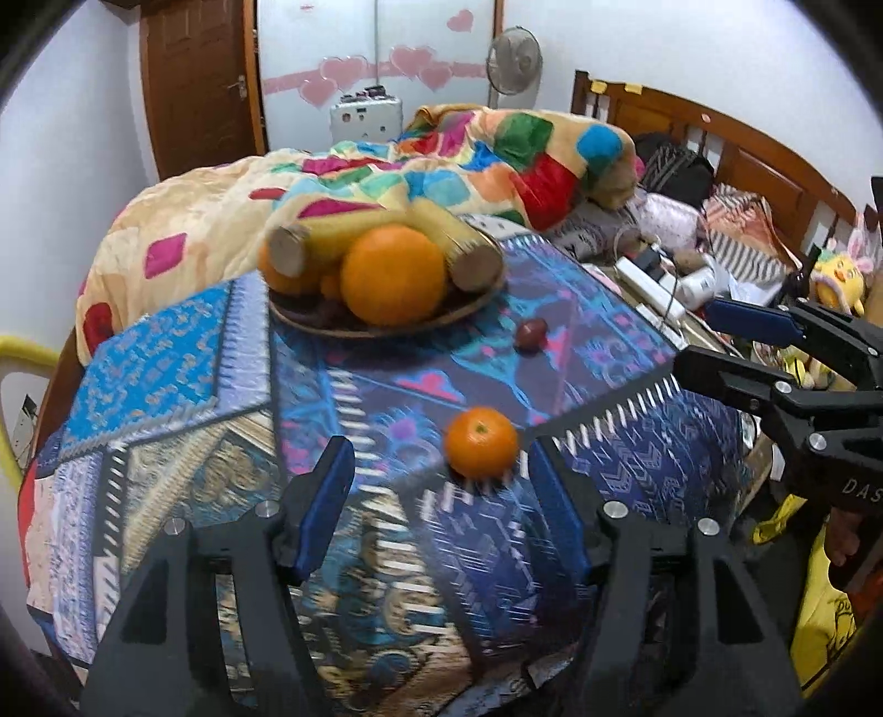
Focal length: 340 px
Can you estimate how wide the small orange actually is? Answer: 34 millimeters
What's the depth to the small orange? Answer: 140 millimeters
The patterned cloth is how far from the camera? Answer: 125 millimeters
